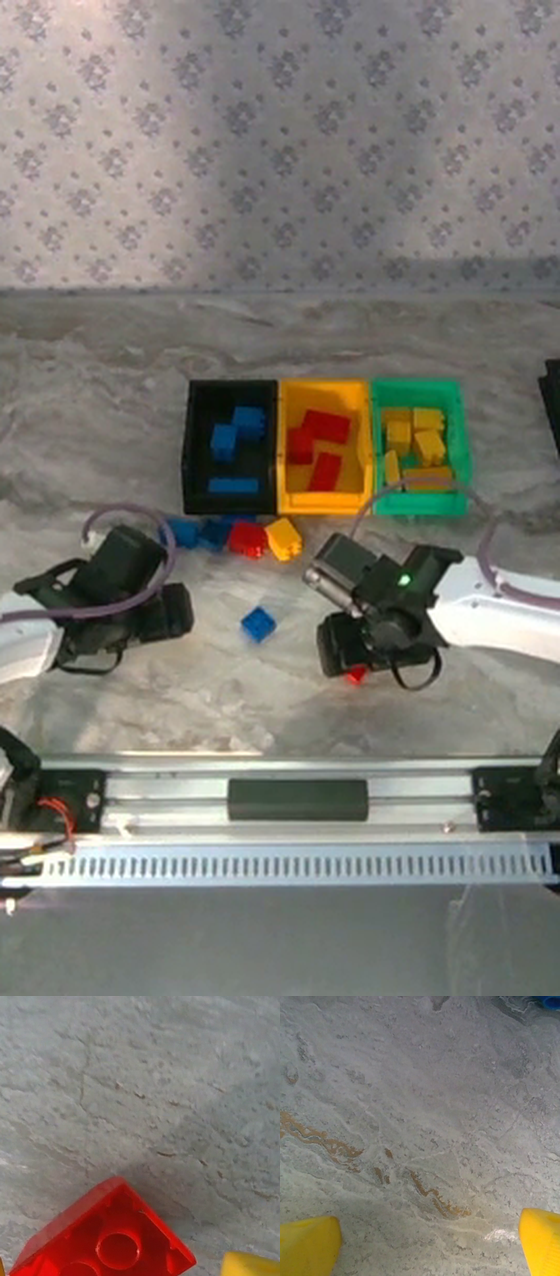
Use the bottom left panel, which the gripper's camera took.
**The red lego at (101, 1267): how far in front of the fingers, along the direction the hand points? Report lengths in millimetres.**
6

